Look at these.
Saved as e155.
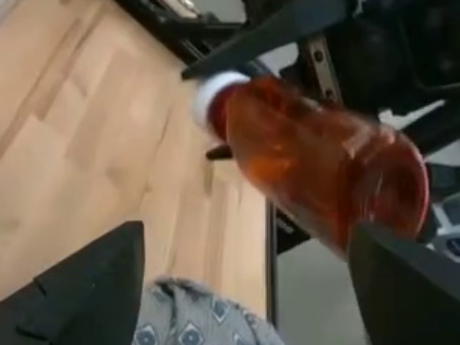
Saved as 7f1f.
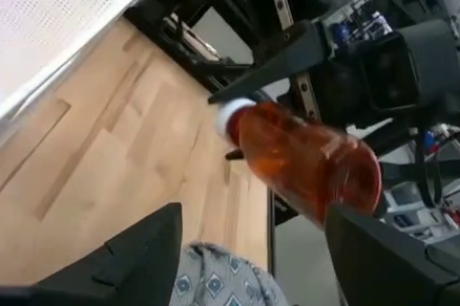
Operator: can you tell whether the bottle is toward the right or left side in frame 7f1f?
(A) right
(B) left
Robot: (A) right
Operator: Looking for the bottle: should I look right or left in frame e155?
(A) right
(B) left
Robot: (A) right
